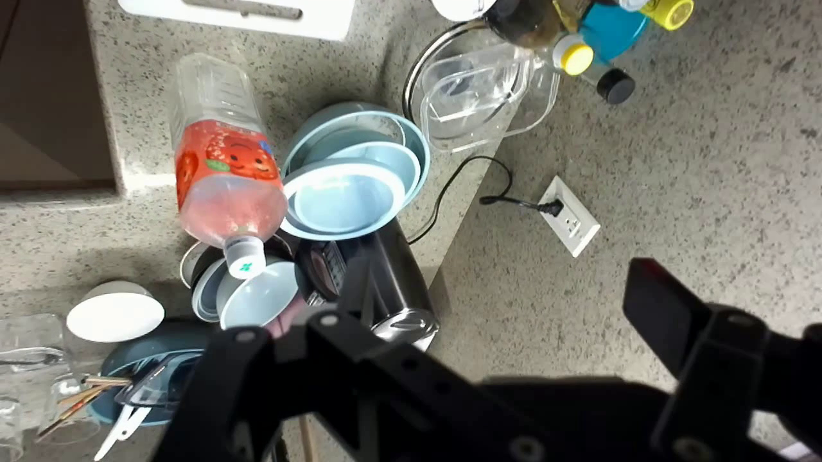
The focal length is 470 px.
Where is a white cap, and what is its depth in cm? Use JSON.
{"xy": [244, 246], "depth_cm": 39.8}
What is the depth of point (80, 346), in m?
0.827
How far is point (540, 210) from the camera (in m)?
0.734
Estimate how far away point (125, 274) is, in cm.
76.1
